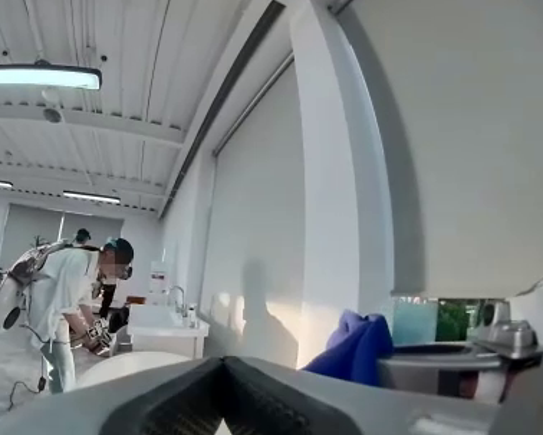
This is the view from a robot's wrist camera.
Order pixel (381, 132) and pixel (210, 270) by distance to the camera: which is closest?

pixel (381, 132)

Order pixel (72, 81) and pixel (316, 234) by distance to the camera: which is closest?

pixel (316, 234)

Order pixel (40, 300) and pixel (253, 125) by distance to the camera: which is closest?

pixel (40, 300)

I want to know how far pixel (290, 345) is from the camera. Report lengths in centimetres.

87.0

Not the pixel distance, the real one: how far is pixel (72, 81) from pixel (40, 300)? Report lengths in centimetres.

165.8

